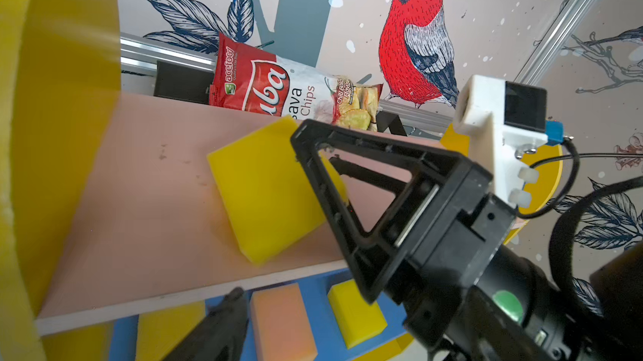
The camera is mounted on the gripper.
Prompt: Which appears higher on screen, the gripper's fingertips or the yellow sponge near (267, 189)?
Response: the yellow sponge near (267, 189)

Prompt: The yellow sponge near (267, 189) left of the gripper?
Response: yes

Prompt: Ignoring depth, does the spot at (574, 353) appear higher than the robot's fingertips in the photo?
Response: no

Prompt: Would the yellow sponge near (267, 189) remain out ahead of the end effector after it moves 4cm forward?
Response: yes

